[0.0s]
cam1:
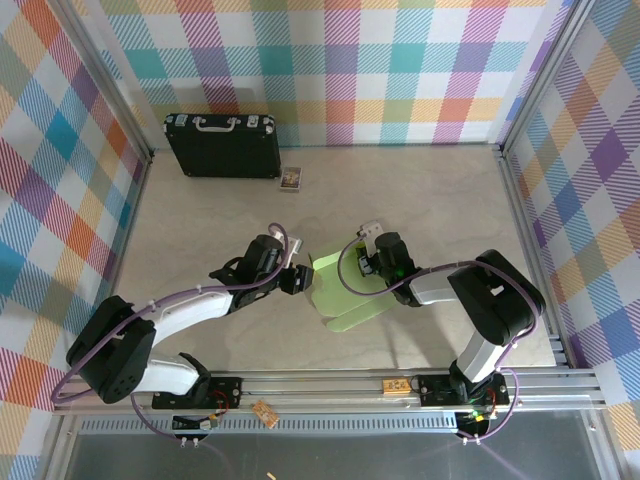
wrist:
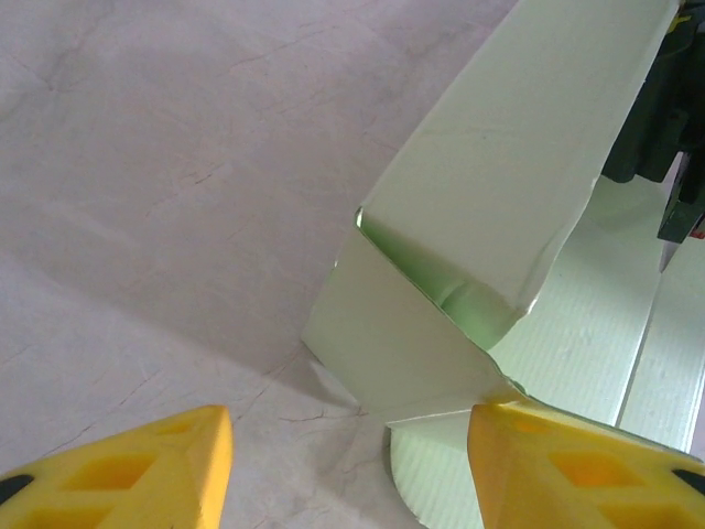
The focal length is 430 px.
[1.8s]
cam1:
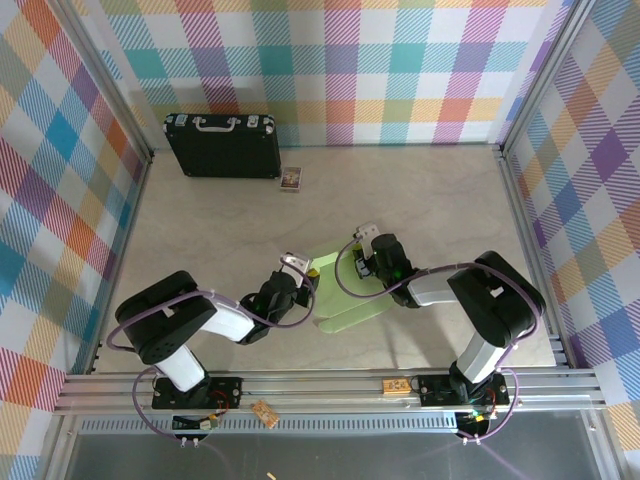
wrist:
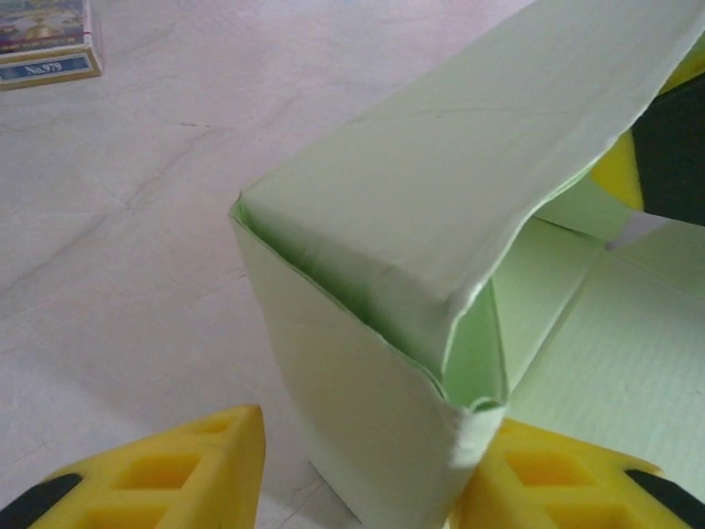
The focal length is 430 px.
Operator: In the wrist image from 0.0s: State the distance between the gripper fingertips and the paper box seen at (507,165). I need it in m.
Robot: 0.064
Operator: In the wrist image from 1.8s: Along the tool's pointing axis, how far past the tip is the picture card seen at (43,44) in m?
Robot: 0.225
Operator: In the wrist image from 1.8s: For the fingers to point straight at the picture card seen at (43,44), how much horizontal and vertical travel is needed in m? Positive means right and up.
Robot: (-0.184, 0.079)
